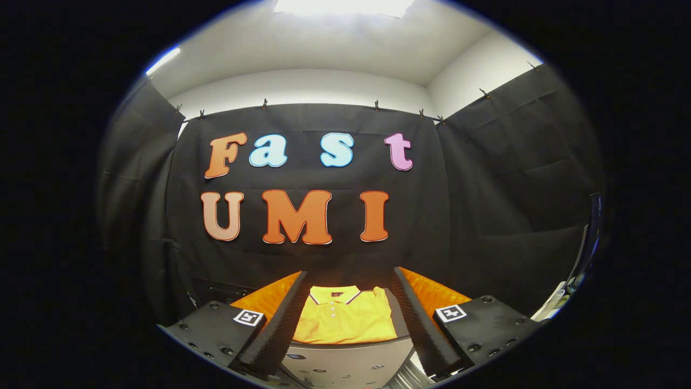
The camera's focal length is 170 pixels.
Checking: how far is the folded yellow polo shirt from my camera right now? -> 35.8cm.
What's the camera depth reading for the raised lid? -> Not found.
